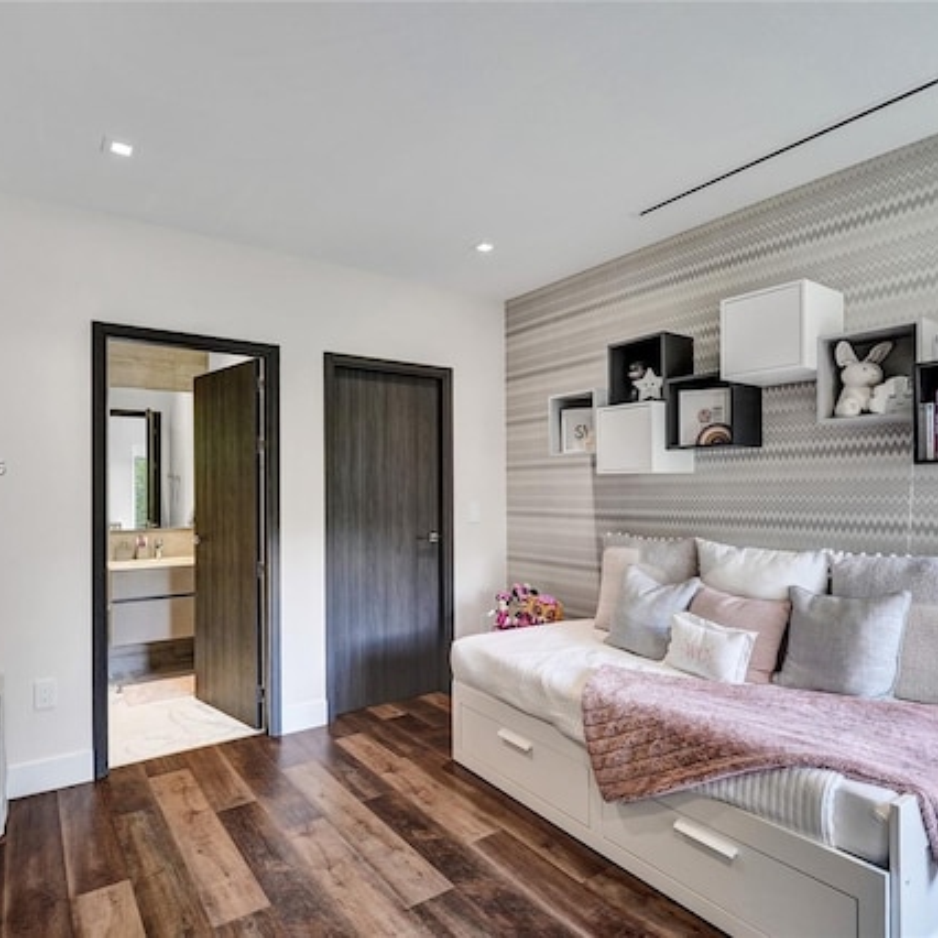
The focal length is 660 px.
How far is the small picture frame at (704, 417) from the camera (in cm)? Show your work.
Edges: (705, 387), (705, 446)
True span ≈ 28.4 cm
Apparent span = 446 - 387 = 59 px
Distance from the camera = focal length × true span / apparent span = 660 × 28.4 / 59 = 317.7 cm
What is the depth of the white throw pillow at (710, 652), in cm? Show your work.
Edges: (670, 638), (751, 660)
True span ≈ 31.9 cm
Apparent span = √((751 - 670)² + (660 - 638)²) = 84 px
Distance from the camera = focal length × true span / apparent span = 660 × 31.9 / 84 = 250.6 cm
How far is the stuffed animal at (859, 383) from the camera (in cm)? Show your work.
Edges: (847, 340), (847, 417)
True span ≈ 30.0 cm
Apparent span = 417 - 340 = 77 px
Distance from the camera = focal length × true span / apparent span = 660 × 30.0 / 77 = 257.1 cm
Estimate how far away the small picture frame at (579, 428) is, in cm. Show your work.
Edges: (577, 407), (577, 454)
True span ≈ 27.6 cm
Apparent span = 454 - 407 = 47 px
Distance from the camera = focal length × true span / apparent span = 660 × 27.6 / 47 = 387.6 cm
